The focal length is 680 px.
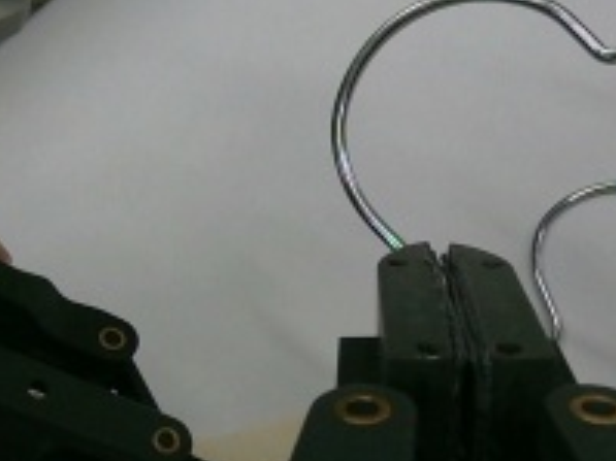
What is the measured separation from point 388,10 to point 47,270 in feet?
0.480

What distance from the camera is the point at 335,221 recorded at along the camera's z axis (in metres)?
0.201

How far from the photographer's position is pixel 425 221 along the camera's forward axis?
0.628 feet

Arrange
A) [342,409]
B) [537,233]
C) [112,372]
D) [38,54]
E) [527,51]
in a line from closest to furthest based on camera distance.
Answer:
[342,409], [112,372], [537,233], [527,51], [38,54]

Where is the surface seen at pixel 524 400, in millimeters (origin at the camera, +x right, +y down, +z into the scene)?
(25, 20, 75)

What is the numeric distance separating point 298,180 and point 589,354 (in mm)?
102

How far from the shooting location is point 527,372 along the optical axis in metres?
0.075

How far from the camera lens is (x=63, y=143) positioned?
256mm

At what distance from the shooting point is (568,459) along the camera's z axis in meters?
0.061

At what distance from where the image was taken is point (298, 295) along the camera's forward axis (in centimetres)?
19.1

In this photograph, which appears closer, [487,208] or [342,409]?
[342,409]

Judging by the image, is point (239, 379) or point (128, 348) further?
point (239, 379)

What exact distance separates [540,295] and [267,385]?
0.246 feet

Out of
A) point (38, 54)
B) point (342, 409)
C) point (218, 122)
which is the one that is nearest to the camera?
point (342, 409)

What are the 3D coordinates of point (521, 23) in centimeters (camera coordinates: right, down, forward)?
(7.2, -7.0, 22.2)

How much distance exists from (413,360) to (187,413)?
4.66 inches

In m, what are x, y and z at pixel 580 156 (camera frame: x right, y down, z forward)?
(0.078, -0.021, 0.187)

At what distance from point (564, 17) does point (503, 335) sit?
0.170 meters

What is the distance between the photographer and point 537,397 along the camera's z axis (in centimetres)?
7.5

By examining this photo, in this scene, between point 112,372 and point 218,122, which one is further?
point 218,122

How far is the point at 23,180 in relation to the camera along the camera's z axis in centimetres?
25.1

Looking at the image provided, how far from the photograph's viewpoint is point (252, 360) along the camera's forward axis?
184mm
